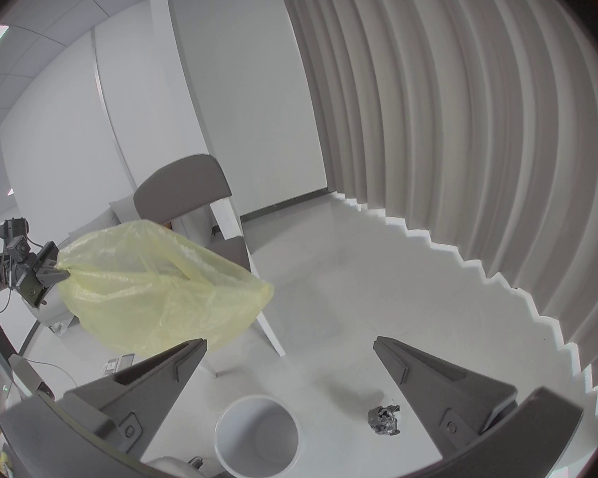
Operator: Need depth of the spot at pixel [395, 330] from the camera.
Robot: 66.2 centimeters
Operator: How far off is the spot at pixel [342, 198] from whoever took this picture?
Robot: 207.3 centimeters
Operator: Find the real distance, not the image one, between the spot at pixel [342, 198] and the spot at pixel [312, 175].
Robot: 43.8 centimeters
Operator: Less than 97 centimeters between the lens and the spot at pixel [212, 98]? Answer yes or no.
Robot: no
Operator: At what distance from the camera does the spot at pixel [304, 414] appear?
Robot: 46.3 centimeters
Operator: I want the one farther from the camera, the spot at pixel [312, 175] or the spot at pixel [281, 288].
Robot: the spot at pixel [312, 175]
